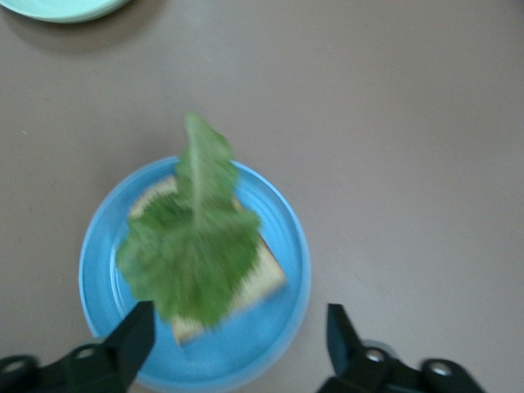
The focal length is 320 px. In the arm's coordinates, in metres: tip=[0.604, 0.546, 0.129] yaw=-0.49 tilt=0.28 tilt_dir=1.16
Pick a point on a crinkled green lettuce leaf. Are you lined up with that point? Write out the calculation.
Crinkled green lettuce leaf: at (192, 254)
Where the gripper would land: (253, 287)
Offset right in the image: about -0.049 m
Offset up in the image: about 0.030 m
Image right, in the arm's axes = (cos(yaw), sin(yaw)) = (cos(-0.49), sin(-0.49)) = (0.882, -0.471)
Image up, in the arm's axes = (-sin(yaw), cos(yaw)) = (0.471, 0.882)
Move = offset right * image right + offset up * image up = -0.049 * (0.882, -0.471) + 0.030 * (0.471, 0.882) = (-0.029, 0.050) m
Goal = tip + move = (0.604, 0.546) + (-0.029, 0.050) = (0.575, 0.596) m
Length of the move = sqrt((-0.029)^2 + 0.050^2) = 0.058 m
Lined up (within 0.02 m)? 0.058 >= 0.02, so no
